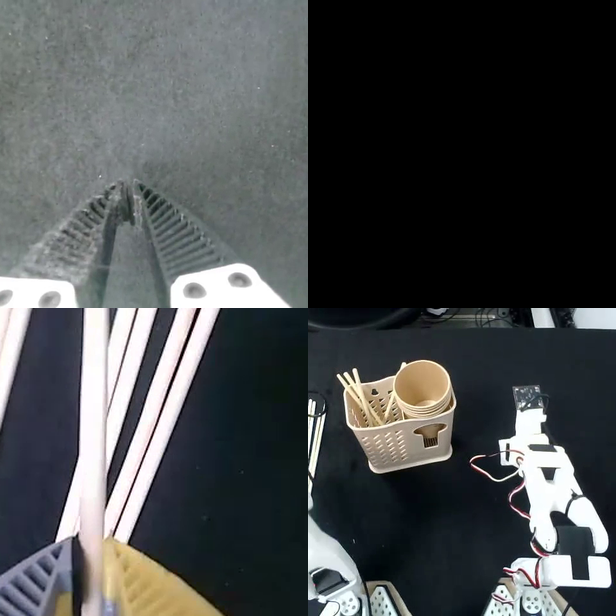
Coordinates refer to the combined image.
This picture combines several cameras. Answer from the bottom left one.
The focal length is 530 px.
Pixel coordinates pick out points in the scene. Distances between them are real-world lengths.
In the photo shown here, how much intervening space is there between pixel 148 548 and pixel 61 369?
0.235 ft

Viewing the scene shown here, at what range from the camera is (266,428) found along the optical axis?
7.23 inches

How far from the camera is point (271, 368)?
0.582 feet

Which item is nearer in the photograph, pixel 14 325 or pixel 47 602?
pixel 47 602

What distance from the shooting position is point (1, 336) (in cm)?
16.8

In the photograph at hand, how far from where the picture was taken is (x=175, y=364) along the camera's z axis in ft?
0.57

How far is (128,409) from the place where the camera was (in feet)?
0.59

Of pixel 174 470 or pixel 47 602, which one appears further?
pixel 174 470

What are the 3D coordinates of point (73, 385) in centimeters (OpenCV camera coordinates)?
(-2.7, -2.5, 17.5)

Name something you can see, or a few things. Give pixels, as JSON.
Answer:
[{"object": "single chopstick", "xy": [93, 408]}]

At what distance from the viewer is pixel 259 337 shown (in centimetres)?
17.4

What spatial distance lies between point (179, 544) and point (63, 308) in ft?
0.30

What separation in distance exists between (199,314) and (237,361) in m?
0.02

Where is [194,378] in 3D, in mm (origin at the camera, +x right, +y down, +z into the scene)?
(13, -27, 177)

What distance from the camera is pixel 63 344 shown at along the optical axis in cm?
17.1

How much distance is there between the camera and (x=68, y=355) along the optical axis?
172 mm

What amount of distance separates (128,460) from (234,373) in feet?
0.15
